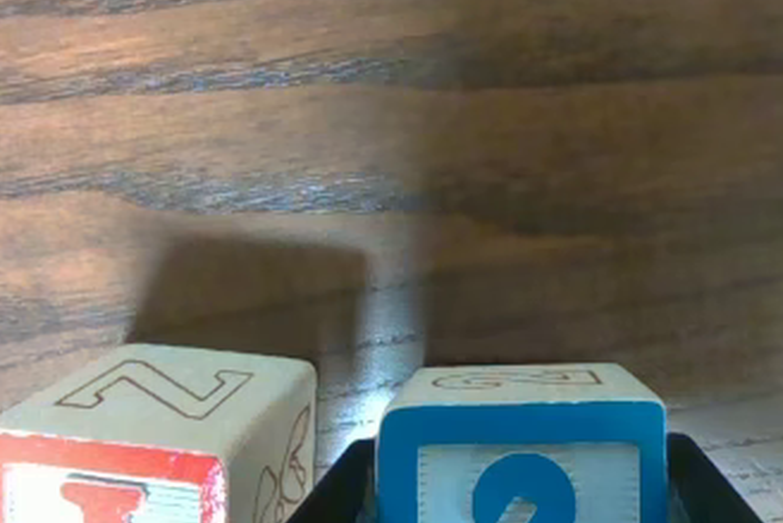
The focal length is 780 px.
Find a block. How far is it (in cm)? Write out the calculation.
Location: (521, 450)
Endpoints: (380, 507), (664, 507)
Apparent size = 664 - 380 = 284 px
Real size: about 2.9 cm
Distance from the camera = focal length * real size / apparent size = 780 * 2.9 / 284 = 8.0 cm
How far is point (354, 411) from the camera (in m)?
0.113
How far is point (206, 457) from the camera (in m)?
0.083
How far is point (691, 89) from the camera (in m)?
0.103
